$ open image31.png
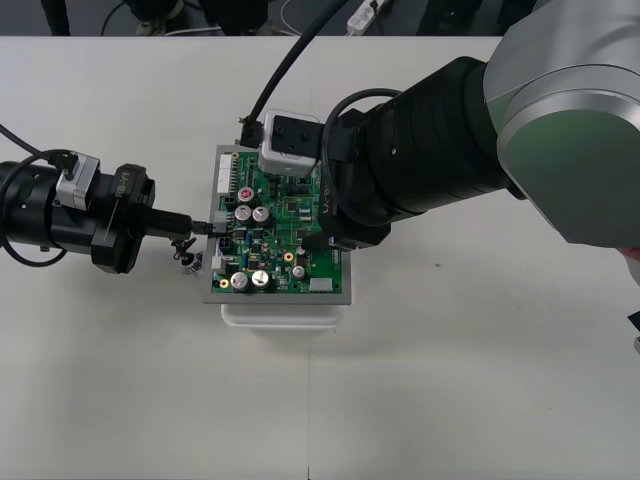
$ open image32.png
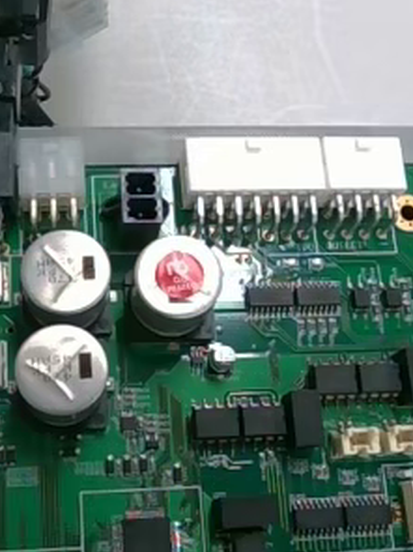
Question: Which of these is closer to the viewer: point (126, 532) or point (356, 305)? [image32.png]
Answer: point (126, 532)

